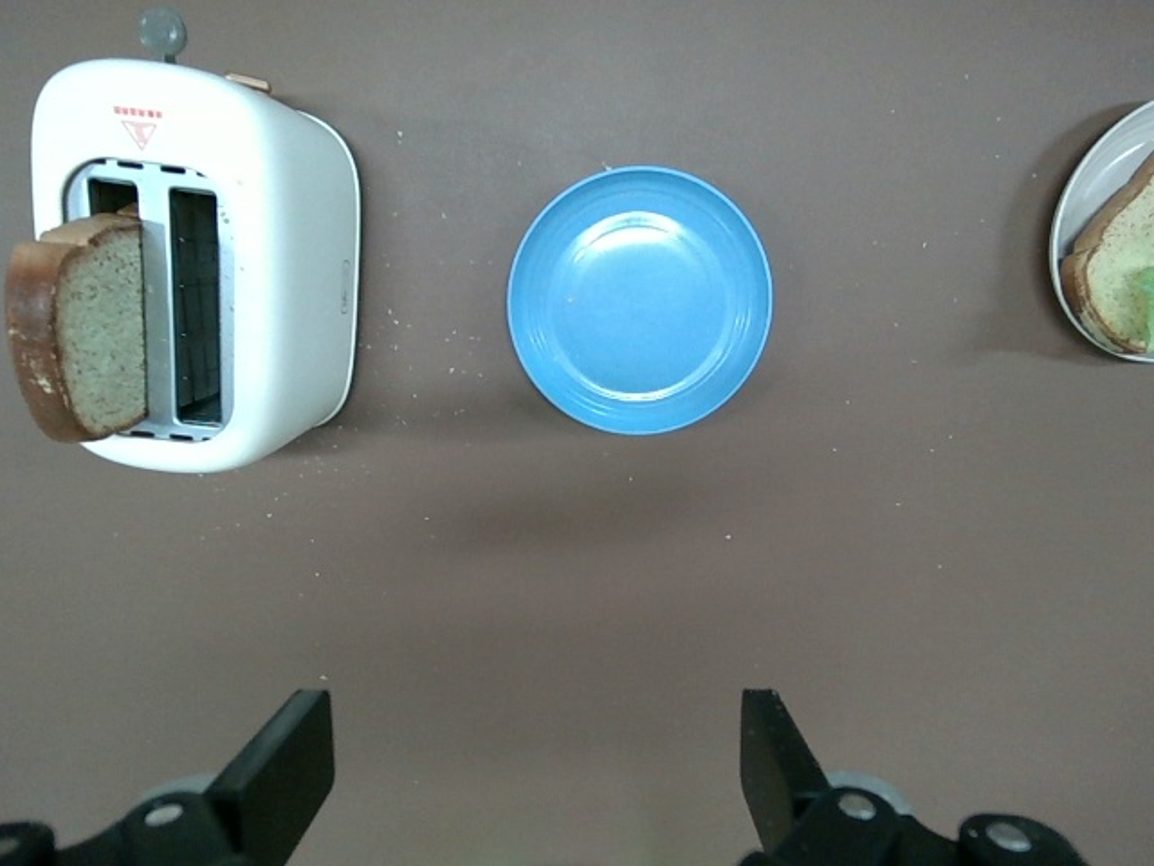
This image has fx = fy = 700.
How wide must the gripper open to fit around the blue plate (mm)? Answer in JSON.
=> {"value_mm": 197}
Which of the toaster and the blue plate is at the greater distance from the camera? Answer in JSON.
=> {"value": "blue plate"}
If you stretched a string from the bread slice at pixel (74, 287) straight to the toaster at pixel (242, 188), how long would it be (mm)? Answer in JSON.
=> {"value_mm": 95}
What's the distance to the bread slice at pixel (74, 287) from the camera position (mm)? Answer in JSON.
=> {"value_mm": 322}
